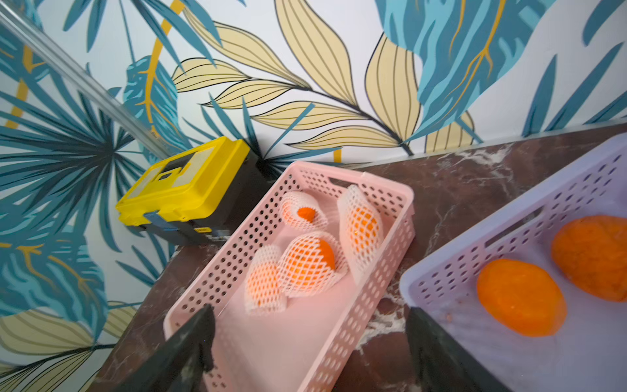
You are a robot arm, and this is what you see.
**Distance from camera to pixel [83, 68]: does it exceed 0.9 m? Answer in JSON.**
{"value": false}

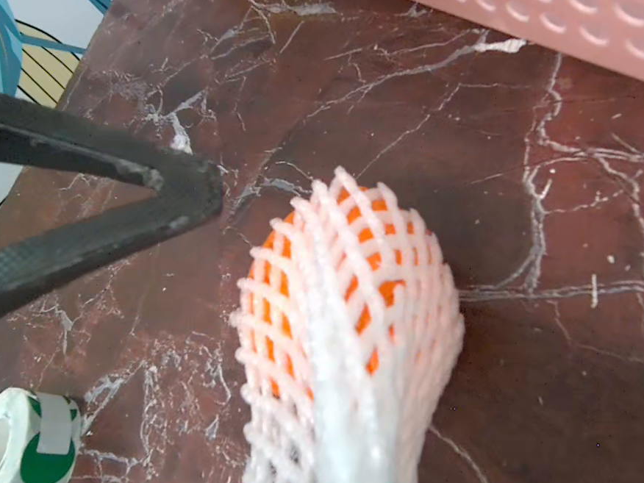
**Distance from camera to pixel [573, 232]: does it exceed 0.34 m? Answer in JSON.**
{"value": false}

